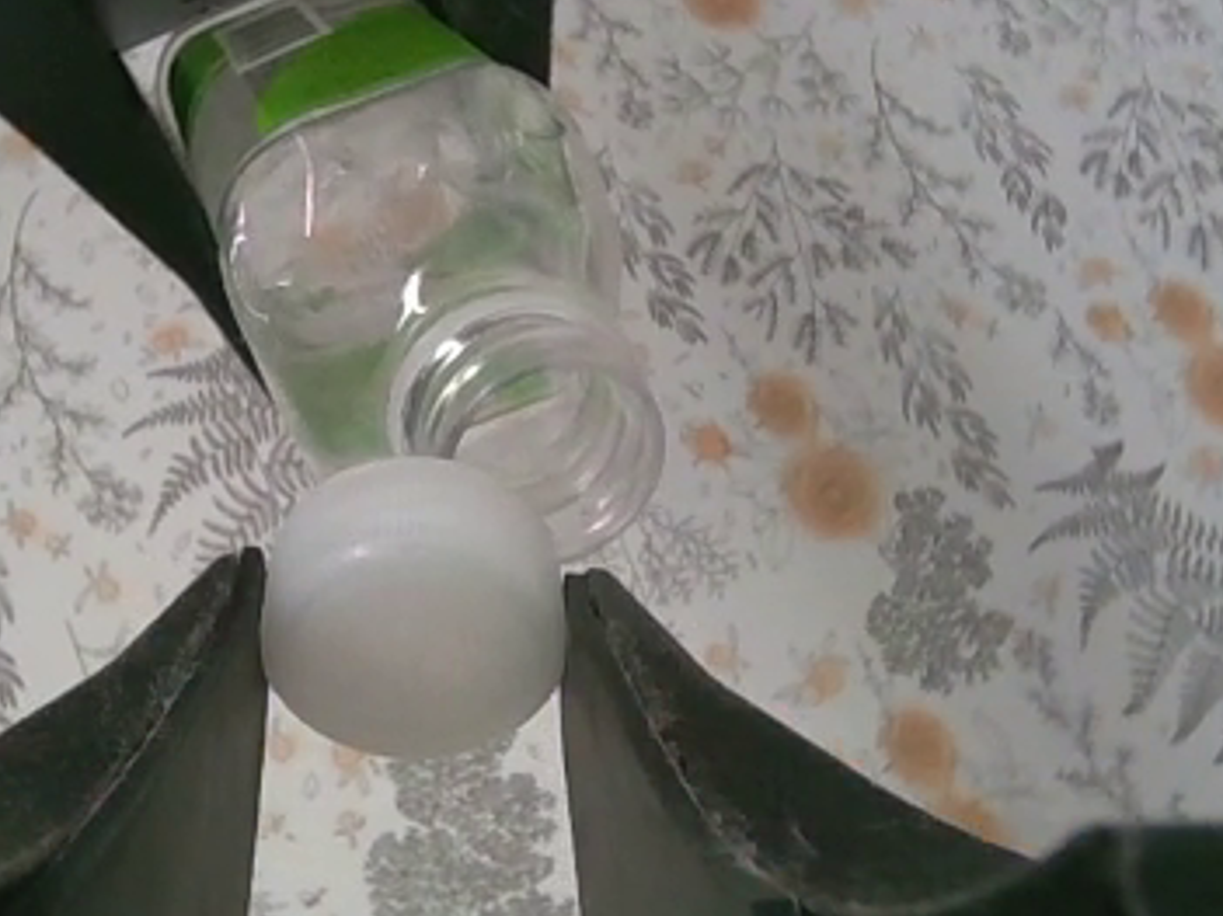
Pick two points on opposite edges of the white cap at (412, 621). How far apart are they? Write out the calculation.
Actual size ≈ 3.1 cm
Endpoints: (412, 458), (412, 754)
Apparent size = 754 − 458 = 296 px
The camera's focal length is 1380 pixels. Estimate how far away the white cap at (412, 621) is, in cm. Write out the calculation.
Distance from the camera = focal length × actual size / apparent size = 1380 × 3.1 / 296 = 14.5 cm
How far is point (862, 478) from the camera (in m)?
0.564
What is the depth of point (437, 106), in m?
0.197
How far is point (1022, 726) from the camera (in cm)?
52.4
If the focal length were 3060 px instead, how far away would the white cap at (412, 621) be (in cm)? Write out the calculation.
Distance from the camera = focal length × actual size / apparent size = 3060 × 3.1 / 296 = 32.0 cm
